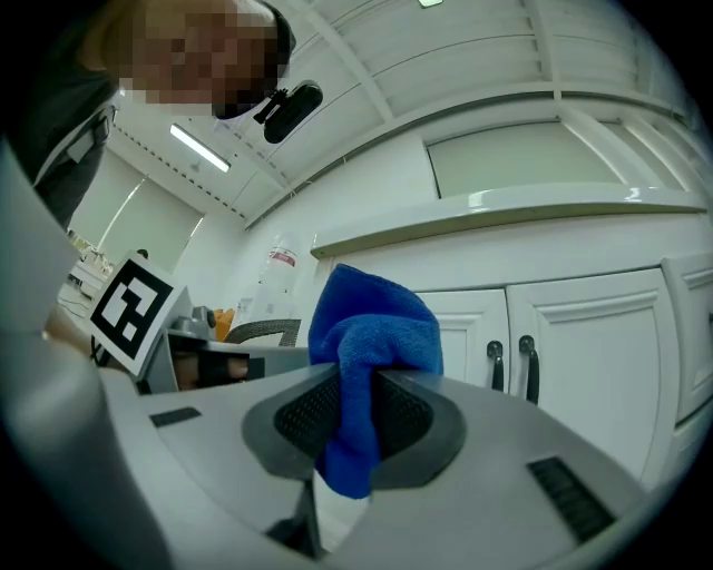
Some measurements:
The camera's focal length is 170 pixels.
[request] What is the distance between the camera and the spot at 324,323 in meters? Tell me briefly.
[reply] 0.122 meters or so.
[request] Which of the spot at 224,156 or the spot at 207,268 is the shorter distance from the camera? Tell me briefly.
[reply] Closer: the spot at 224,156
[request] Could you check if the spot at 360,324 is closer to the camera than 0.047 meters? Reply YES or NO.
[reply] NO
[request] Give the depth of the spot at 267,168 relative to the camera. Use meters. Tell me briefly.
[reply] Close to 2.223 meters.
[request] Which of the spot at 325,245 or the spot at 275,362 is the shorter distance from the camera? Tell me briefly.
[reply] The spot at 275,362 sits closer.
